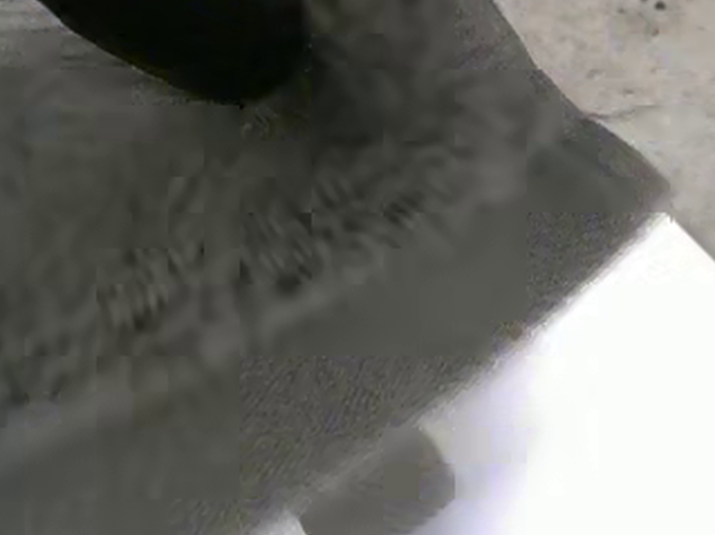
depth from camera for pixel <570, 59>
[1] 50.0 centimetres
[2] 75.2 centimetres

1

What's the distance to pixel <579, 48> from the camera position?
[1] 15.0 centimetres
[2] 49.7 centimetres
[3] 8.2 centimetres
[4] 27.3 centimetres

2

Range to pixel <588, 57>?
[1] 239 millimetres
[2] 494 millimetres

2

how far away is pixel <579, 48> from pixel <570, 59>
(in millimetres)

8 millimetres

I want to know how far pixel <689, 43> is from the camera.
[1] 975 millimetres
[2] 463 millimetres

2

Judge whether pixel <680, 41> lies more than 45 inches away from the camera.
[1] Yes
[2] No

2

